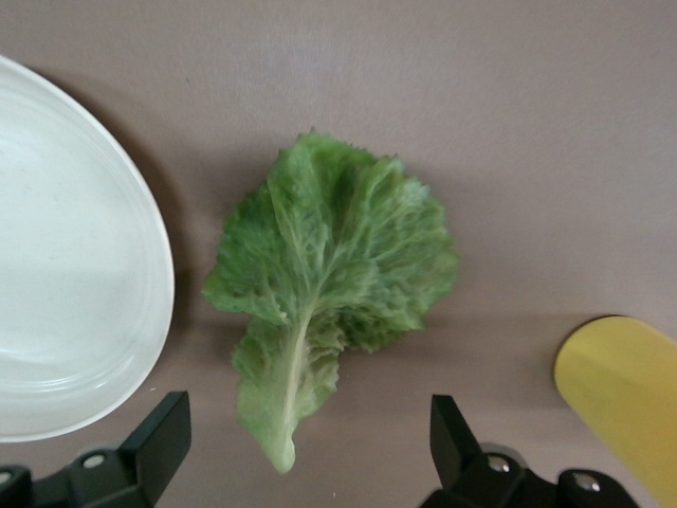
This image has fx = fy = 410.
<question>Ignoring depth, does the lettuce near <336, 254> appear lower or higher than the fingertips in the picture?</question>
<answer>higher</answer>
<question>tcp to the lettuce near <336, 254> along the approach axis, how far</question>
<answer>approx. 48 mm</answer>
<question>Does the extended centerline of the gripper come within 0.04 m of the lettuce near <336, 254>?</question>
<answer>no</answer>
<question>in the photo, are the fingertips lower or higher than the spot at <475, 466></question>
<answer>higher</answer>
